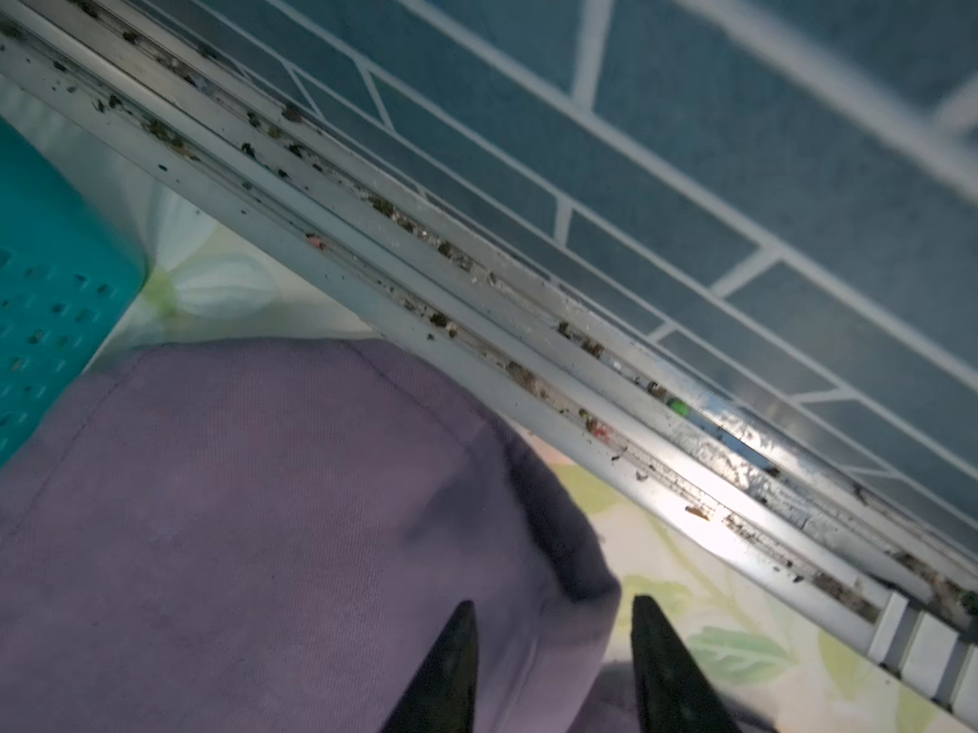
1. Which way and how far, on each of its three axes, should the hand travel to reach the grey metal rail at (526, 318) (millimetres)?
left: 10mm; up: 10mm; forward: 168mm
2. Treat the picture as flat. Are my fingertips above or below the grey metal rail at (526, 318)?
below
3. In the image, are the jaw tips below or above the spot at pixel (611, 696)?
above
